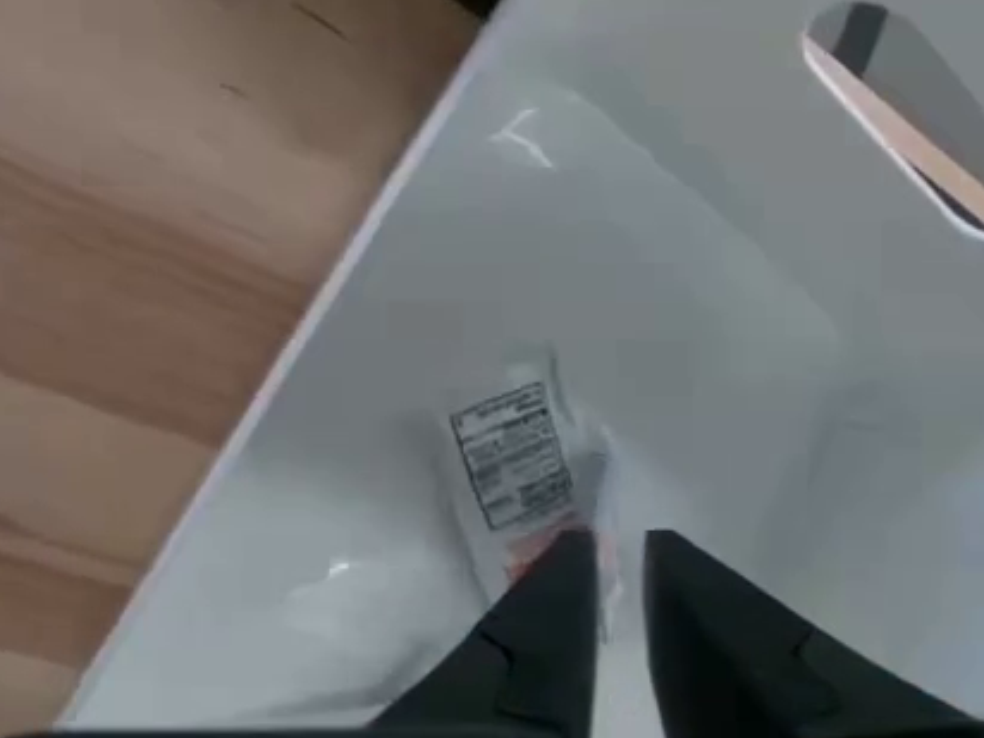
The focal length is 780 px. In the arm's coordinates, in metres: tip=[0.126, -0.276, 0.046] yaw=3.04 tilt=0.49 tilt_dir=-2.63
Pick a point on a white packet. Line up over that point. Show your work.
White packet: at (526, 457)
Where the gripper would land: (498, 491)
Offset right in the picture ≈ 0.005 m
Offset up in the picture ≈ 0.007 m
Picture right, in the arm's axes = (cos(yaw), sin(yaw)) = (cos(3.04), sin(3.04)) = (-0.995, 0.101)
Picture up, in the arm's axes = (-sin(yaw), cos(yaw)) = (-0.101, -0.995)
Move = offset right × picture right + offset up × picture up = 0.005 × (-0.995, 0.101) + 0.007 × (-0.101, -0.995) = (-0.006, -0.006) m
Goal = tip + move = (0.126, -0.276) + (-0.006, -0.006) = (0.120, -0.282) m
Distance to move = √((-0.006)² + (-0.006)²) = 0.008 m
Already lined up (within 0.02 m)? 0.008 < 0.02, so yes
